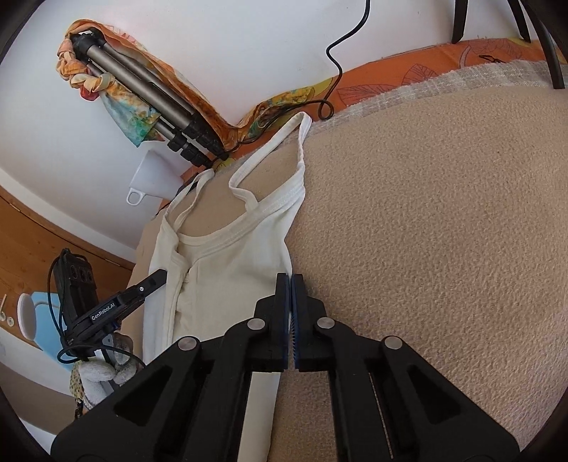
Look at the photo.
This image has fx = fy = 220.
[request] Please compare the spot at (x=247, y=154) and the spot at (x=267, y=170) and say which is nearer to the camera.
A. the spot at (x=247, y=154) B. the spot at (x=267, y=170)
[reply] B.
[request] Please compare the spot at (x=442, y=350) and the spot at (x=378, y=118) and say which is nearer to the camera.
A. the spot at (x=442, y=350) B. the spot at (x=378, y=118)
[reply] A.
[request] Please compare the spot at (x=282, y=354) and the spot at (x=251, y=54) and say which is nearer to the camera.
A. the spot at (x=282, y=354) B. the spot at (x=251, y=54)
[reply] A.
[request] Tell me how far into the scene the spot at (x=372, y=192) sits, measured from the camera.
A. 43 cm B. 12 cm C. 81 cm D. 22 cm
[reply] B.
